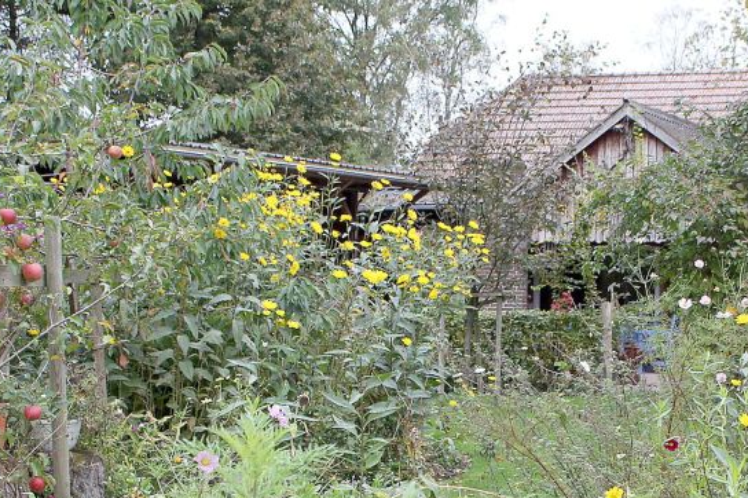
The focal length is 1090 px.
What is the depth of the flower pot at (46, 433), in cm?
474.2
